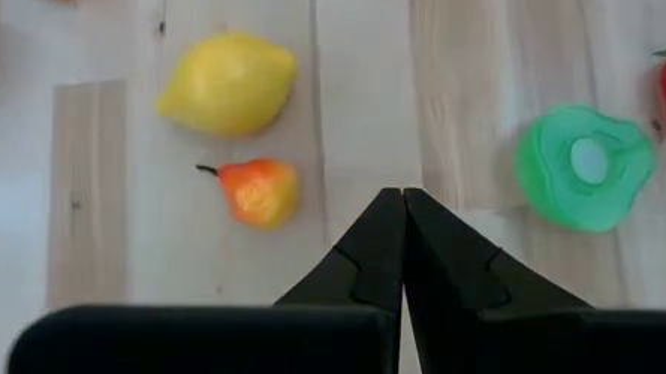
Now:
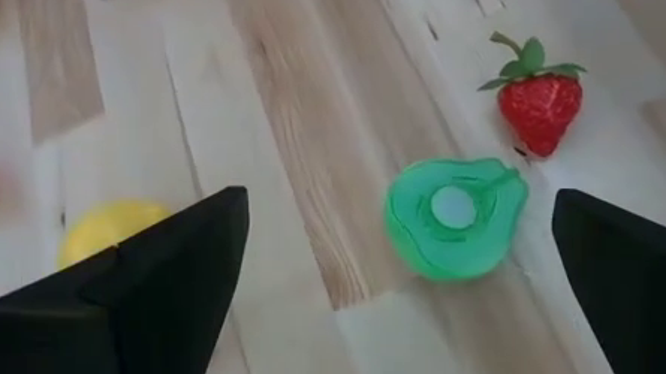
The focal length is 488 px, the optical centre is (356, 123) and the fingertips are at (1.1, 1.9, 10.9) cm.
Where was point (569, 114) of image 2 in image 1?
out of view
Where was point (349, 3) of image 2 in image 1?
out of view
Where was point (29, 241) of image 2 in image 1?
[121, 39]
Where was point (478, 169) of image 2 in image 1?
[620, 130]
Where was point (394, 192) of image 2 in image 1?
[542, 127]
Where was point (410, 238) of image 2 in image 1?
[547, 177]
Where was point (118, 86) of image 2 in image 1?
out of view
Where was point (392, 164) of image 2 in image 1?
[525, 92]
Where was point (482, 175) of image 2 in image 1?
[623, 137]
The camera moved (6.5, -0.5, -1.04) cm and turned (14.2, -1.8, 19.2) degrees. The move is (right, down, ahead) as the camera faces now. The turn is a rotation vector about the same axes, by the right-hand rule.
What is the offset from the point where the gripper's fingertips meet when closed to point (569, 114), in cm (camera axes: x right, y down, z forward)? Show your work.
In image 1: out of view, so can't triangulate
Depth ≈ 19.2 cm
Right of the camera = (x − centre x) × depth / focal length = (569 − 356) × 19.2 / 488 = 8.4 cm
Down from the camera = (y − centre y) × depth / focal length = (114 − 123) × 19.2 / 488 = -0.4 cm
Offset = (right, down, depth) − fingertips = (8.4, -0.4, 19.2) − (1.1, 1.9, 10.9) = (7.3, -2.3, 8.3) cm
Would closing now pinch that exact spot? no
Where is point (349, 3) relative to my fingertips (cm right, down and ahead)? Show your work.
In image 1: out of view, so can't triangulate
Depth ≈ 25.9 cm
Right of the camera = (x − centre x) × depth / focal length = (349 − 356) × 25.9 / 488 = -0.4 cm
Down from the camera = (y − centre y) × depth / focal length = (3 − 123) × 25.9 / 488 = -6.4 cm
Offset = (right, down, depth) − fingertips = (-0.4, -6.4, 25.9) − (1.1, 1.9, 10.9) = (-1.5, -8.3, 15.0) cm
Would closing now pinch that exact spot? no
